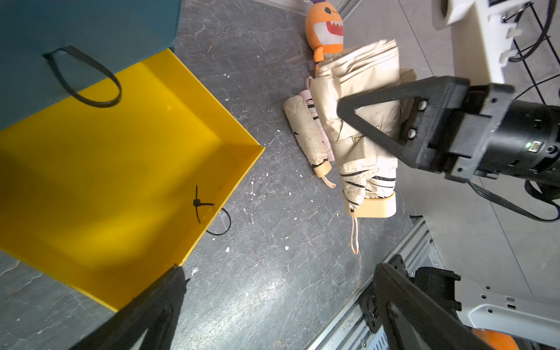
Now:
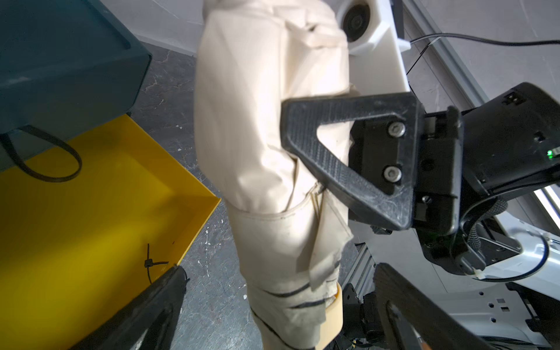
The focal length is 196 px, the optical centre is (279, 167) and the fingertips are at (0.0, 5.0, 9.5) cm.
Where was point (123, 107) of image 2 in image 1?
[165, 40]
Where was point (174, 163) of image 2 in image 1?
[222, 110]
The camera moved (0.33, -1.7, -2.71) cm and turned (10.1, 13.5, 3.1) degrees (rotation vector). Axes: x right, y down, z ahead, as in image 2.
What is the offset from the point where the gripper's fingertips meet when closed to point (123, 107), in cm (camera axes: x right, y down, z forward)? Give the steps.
Match in image 1: (165, 40)
Lens distortion: small, but non-square pixels can throw off triangulation
Depth by eye ≈ 19.1 cm
Right of the camera ≈ -15.2 cm
Down from the camera ≈ -5.5 cm
Offset = (right, down, depth) − fingertips = (-15.2, -5.5, 19.1) − (0.0, 5.0, 9.5) = (-15.2, -10.5, 9.6) cm
Between the fingers? no
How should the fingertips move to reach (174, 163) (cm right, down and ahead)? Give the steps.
Match in image 1: (222, 110)
Lens distortion: small, but non-square pixels can throw off triangulation
Depth by eye ≈ 24.2 cm
Right of the camera = (x − centre x) × depth / focal length = (174 − 279) × 24.2 / 196 = -13.0 cm
Down from the camera = (y − centre y) × depth / focal length = (163 − 167) × 24.2 / 196 = -0.5 cm
Offset = (right, down, depth) − fingertips = (-13.0, -0.5, 24.2) − (0.0, 5.0, 9.5) = (-13.0, -5.5, 14.7) cm
Between the fingers? no
